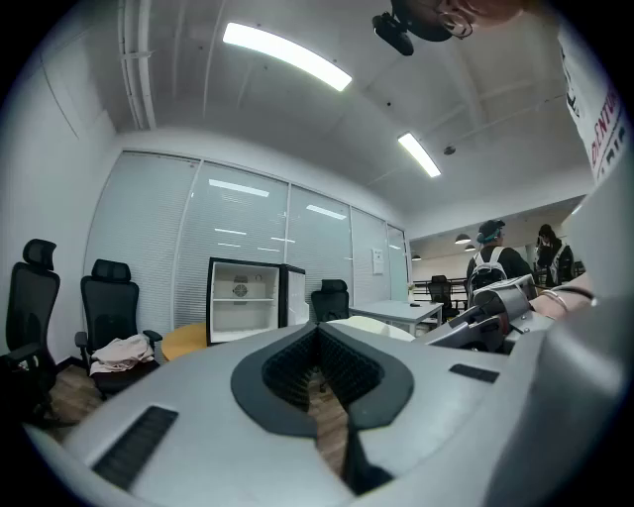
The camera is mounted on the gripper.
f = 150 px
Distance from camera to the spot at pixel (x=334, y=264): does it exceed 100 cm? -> yes
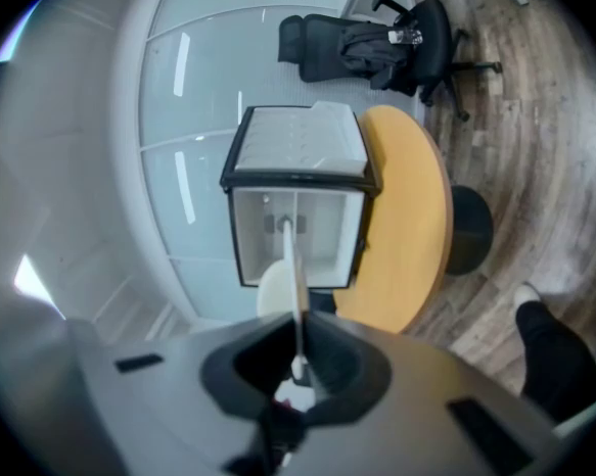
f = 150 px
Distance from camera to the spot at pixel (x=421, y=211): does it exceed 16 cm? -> yes
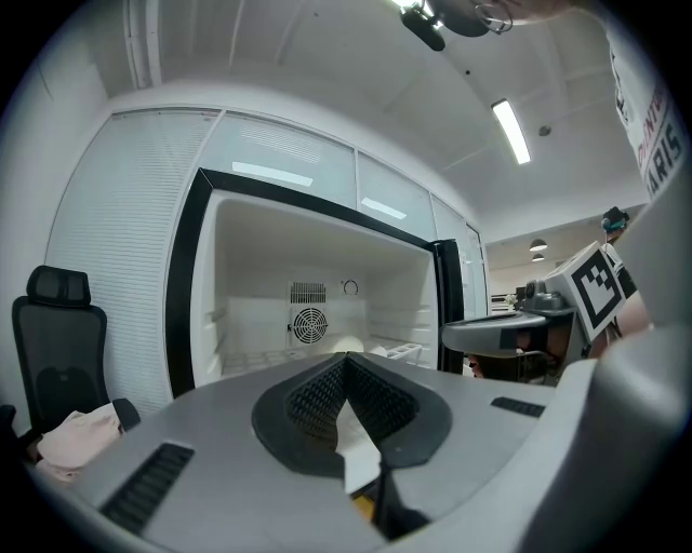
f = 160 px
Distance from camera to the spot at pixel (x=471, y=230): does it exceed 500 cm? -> no
